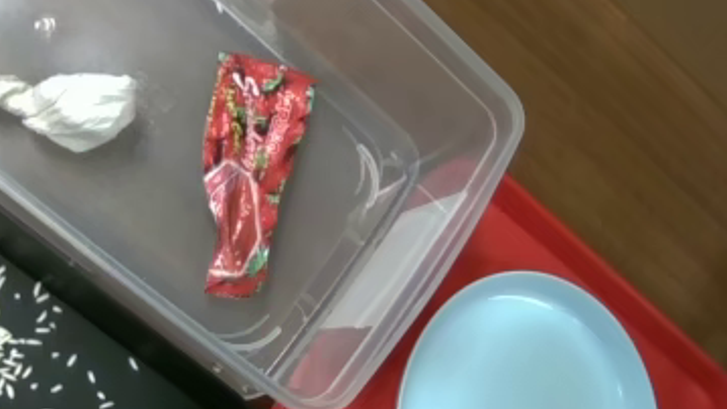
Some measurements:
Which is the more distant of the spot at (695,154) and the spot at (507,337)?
spot at (695,154)
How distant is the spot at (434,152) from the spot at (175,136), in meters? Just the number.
0.147
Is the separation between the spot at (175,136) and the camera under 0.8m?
yes
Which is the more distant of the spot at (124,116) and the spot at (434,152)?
spot at (434,152)
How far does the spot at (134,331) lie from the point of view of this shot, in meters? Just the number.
0.308
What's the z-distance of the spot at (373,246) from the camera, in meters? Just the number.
0.371
